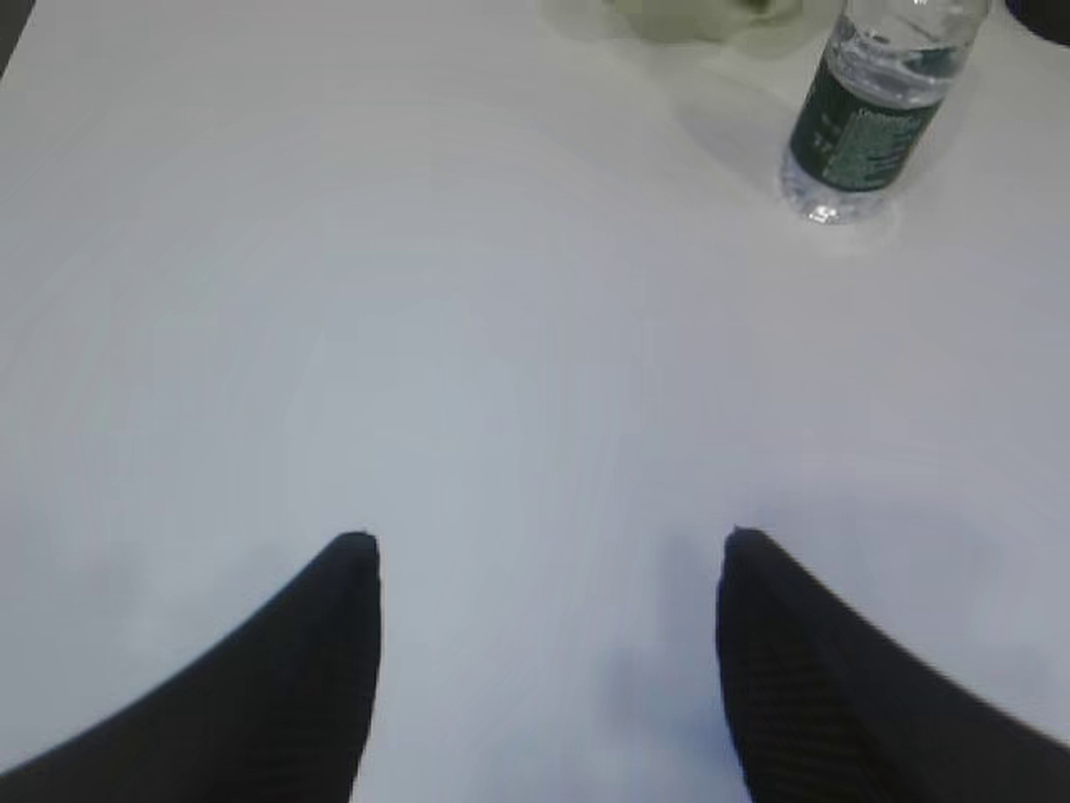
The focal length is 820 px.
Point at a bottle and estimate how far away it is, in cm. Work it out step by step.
Position in the image: (893, 59)
Endpoints: (817, 72), (928, 123)
Size in pixels = √((928 - 817)² + (123 - 72)²) = 122 px
Physical size ≈ 5.5 cm
Depth = focal length × physical size / size in pixels = 820 × 5.5 / 122 = 37.0 cm
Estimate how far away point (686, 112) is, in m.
0.48
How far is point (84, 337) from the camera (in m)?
0.39
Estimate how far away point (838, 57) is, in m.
0.38
